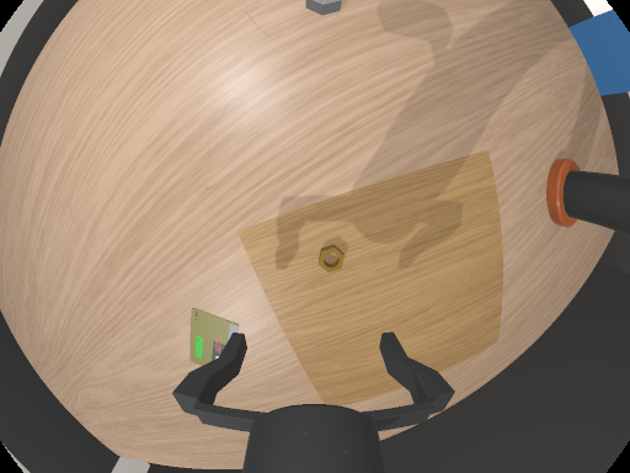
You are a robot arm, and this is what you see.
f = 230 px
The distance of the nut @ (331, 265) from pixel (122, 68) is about 32 centimetres.
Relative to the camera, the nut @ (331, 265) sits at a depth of 19 centimetres.
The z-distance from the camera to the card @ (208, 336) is 22 centimetres.
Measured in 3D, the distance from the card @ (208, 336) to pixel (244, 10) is 34 centimetres.
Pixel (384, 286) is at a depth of 21 centimetres.
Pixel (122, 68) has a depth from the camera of 15 centimetres.
